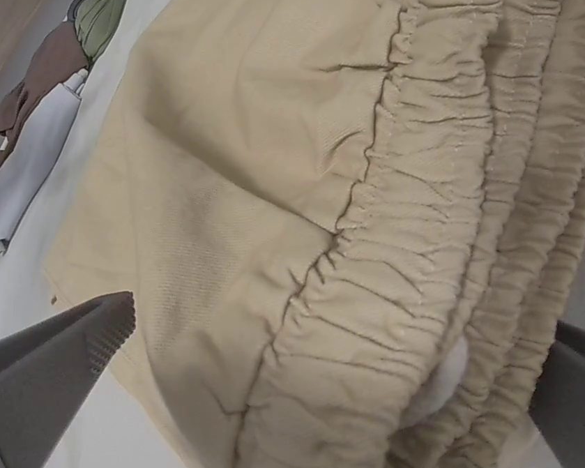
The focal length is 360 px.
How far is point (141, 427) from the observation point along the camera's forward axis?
0.17m

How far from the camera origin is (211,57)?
14.6 cm

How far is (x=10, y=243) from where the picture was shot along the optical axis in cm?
41.7

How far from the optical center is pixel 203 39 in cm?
15.9

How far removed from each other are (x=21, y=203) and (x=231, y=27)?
1.347 feet

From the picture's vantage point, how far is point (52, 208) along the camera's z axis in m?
0.34

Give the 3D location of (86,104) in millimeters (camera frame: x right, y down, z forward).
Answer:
(-252, -141, 381)

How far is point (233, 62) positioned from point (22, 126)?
46.2 cm

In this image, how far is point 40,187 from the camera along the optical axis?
0.40 metres

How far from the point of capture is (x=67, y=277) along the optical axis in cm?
17.3

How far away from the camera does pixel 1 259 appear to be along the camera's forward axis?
1.430ft

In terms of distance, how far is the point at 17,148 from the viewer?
418 millimetres

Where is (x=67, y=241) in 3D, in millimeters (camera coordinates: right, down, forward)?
(-122, 10, 184)

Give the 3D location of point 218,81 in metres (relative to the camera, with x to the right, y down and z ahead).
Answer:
(-0.030, -0.059, 0.134)
